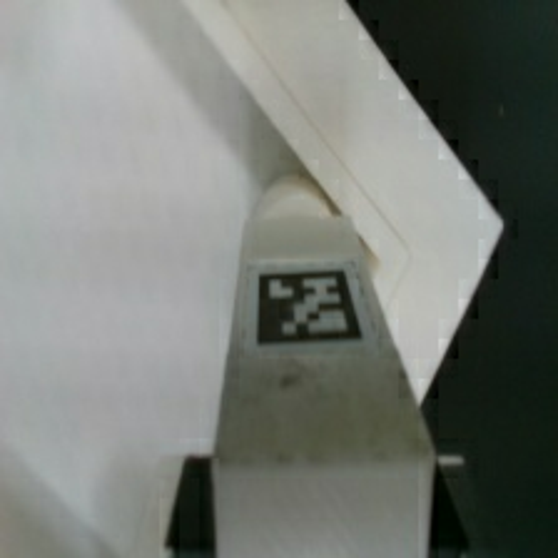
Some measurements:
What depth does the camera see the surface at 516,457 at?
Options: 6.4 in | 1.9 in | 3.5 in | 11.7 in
6.4 in

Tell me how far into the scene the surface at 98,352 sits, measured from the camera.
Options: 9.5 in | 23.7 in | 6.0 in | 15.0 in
6.0 in

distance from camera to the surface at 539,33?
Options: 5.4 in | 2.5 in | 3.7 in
5.4 in

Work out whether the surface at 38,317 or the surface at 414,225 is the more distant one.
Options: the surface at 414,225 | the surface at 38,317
the surface at 38,317

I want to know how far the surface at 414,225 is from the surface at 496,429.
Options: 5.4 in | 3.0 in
3.0 in

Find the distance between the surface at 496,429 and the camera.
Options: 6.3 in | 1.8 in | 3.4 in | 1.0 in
6.3 in

